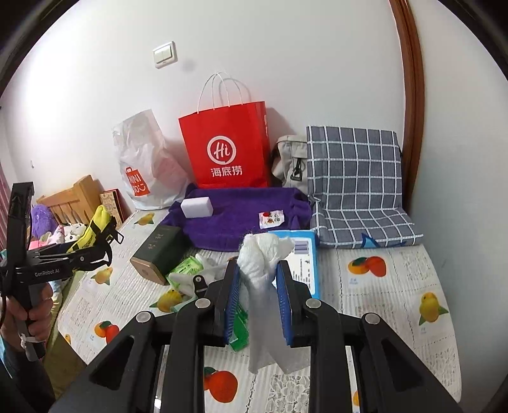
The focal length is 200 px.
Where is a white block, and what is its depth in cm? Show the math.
Pixel: (197, 206)
Opposite edges: (195, 197), (198, 218)
Size in pixels = sqrt((198 - 195)^2 + (218 - 197)^2) = 21 px
Physical size ≈ 5.8 cm
Distance = focal length * physical size / size in pixels = 200 * 5.8 / 21 = 55.2 cm
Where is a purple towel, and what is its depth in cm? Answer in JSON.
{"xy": [241, 216], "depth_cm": 51.6}
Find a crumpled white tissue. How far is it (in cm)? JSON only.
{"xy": [263, 254], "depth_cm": 12.1}
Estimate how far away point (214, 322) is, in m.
0.068
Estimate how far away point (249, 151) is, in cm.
50.9
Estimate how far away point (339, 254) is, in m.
0.374
